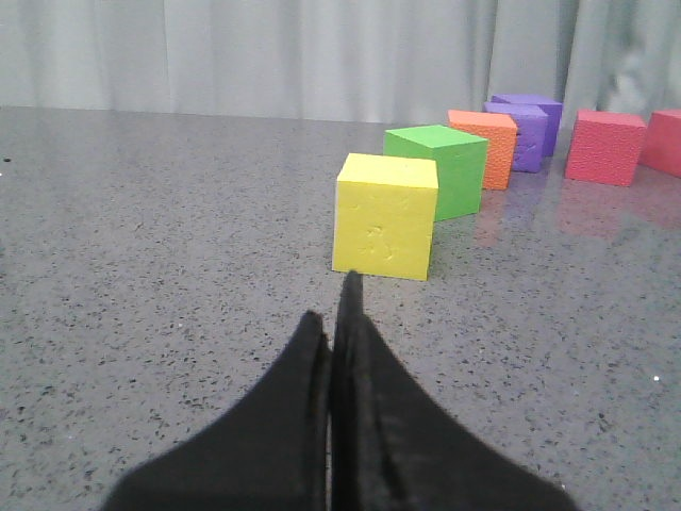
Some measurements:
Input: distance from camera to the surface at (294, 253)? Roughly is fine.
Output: 0.35m
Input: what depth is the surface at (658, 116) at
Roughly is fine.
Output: 0.57m
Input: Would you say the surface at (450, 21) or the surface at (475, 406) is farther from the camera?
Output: The surface at (450, 21)
